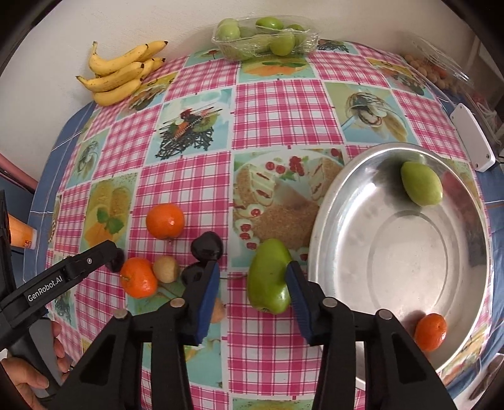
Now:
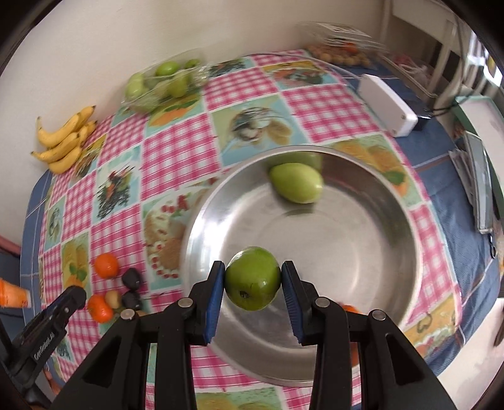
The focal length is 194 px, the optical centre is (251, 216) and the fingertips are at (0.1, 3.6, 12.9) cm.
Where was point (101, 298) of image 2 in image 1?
[147, 265]
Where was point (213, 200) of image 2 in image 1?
[353, 174]
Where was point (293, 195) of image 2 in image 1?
[418, 196]
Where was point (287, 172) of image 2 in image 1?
[421, 172]
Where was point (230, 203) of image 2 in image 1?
[360, 184]
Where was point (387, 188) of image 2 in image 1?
[478, 216]
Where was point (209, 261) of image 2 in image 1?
[334, 242]
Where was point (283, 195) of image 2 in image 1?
[407, 192]
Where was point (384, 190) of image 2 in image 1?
[476, 217]
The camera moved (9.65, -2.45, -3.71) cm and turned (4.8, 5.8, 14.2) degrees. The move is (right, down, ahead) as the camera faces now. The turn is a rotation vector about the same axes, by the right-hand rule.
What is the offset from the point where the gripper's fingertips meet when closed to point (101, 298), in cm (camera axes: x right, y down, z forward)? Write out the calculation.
In image 1: (147, 265)
Lens distortion: too large to triangulate
Depth by eye ≈ 17.6 cm
Right of the camera ≈ -19.1 cm
Down from the camera ≈ 10.4 cm
Offset = (right, down, depth) − fingertips = (-19.1, 10.4, 17.6) − (0.1, 3.6, 12.9) = (-19.2, 6.8, 4.7) cm
If I closed now, would that point be between the fingertips? no
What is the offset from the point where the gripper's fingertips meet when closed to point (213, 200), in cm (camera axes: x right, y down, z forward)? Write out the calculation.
In image 1: (353, 174)
Lens distortion: too large to triangulate
Depth by eye ≈ 18.6 cm
Right of the camera = (x − centre x) × depth / focal length = (213 − 251) × 18.6 / 194 = -3.6 cm
Down from the camera = (y − centre y) × depth / focal length = (200 − 216) × 18.6 / 194 = -1.5 cm
Offset = (right, down, depth) − fingertips = (-3.6, -1.5, 18.6) − (0.1, 3.6, 12.9) = (-3.7, -5.1, 5.7) cm
If I closed now, would that point be between the fingertips? no
